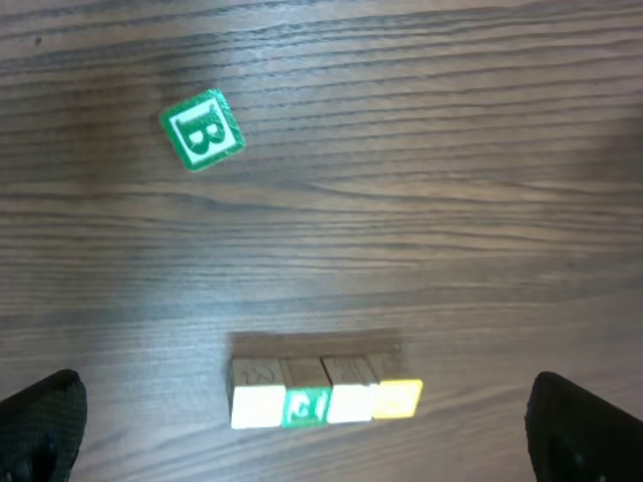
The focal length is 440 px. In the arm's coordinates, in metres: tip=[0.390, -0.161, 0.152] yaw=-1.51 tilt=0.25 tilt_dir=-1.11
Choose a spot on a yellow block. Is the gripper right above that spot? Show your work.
Yellow block: pixel (398, 395)
Where the gripper would land: (233, 203)
Error right in the picture ≈ 0.098 m
Error up in the picture ≈ -0.125 m
Picture right, in the arm's axes = (cos(yaw), sin(yaw)) = (cos(-1.51), sin(-1.51)) = (0.061, -0.998)
Picture up, in the arm's axes = (-sin(yaw), cos(yaw)) = (0.998, 0.061)
Move = error right × picture right + error up × picture up = 0.098 × (0.061, -0.998) + (-0.125) × (0.998, 0.061) = (-0.119, -0.105) m
Target = tip + move = (0.390, -0.161) + (-0.119, -0.105) = (0.271, -0.266) m
Length of the move = √((-0.119)² + (-0.105)²) = 0.159 m
Lined up (within 0.02 m)? 0.159 ≥ 0.02, so no
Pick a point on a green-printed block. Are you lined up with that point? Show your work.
Green-printed block: pixel (306, 406)
Where the gripper would land: (233, 203)
Error right in the picture ≈ 0.037 m
Error up in the picture ≈ -0.122 m
Picture right, in the arm's axes = (cos(yaw), sin(yaw)) = (cos(-1.51), sin(-1.51)) = (0.061, -0.998)
Picture up, in the arm's axes = (-sin(yaw), cos(yaw)) = (0.998, 0.061)
Move = error right × picture right + error up × picture up = 0.037 × (0.061, -0.998) + (-0.122) × (0.998, 0.061) = (-0.119, -0.044) m
Target = tip + move = (0.390, -0.161) + (-0.119, -0.044) = (0.271, -0.205) m
Length of the move = √((-0.119)² + (-0.044)²) = 0.127 m
Lined up (within 0.02 m)? 0.127 ≥ 0.02, so no
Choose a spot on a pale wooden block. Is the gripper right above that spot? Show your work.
Pale wooden block: pixel (350, 374)
Where the gripper would land: (233, 203)
Error right in the picture ≈ 0.068 m
Error up in the picture ≈ -0.112 m
Picture right, in the arm's axes = (cos(yaw), sin(yaw)) = (cos(-1.51), sin(-1.51)) = (0.061, -0.998)
Picture up, in the arm's axes = (-sin(yaw), cos(yaw)) = (0.998, 0.061)
Move = error right × picture right + error up × picture up = 0.068 × (0.061, -0.998) + (-0.112) × (0.998, 0.061) = (-0.108, -0.075) m
Target = tip + move = (0.390, -0.161) + (-0.108, -0.075) = (0.282, -0.236) m
Length of the move = √((-0.108)² + (-0.075)²) = 0.131 m
Lined up (within 0.02 m)? 0.131 ≥ 0.02, so no
